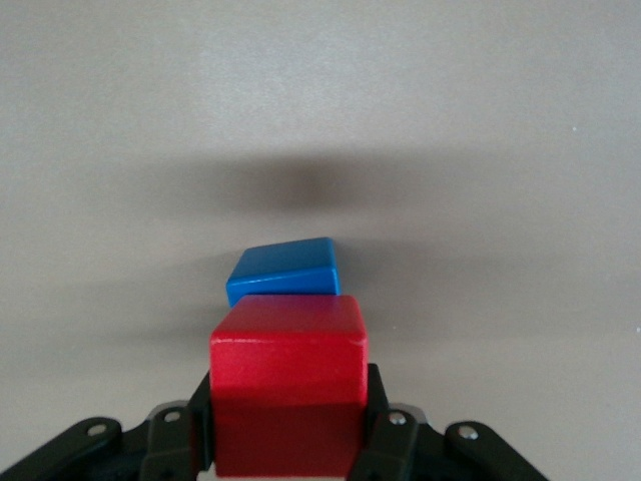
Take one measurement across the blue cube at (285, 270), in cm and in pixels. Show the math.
True size: about 4.8 cm
Endpoints: (230, 277), (336, 265)
Size in the image = sqrt((336 - 230)^2 + (277 - 265)^2) = 107 px
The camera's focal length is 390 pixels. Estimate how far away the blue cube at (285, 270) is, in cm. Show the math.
Distance = focal length * true size / size in the image = 390 * 4.8 / 107 = 17.5 cm
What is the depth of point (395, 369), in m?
0.237
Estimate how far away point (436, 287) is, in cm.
22.3
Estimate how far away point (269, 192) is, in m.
0.206
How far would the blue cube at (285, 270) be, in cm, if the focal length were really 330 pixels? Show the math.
Distance = focal length * true size / size in the image = 330 * 4.8 / 107 = 14.8 cm
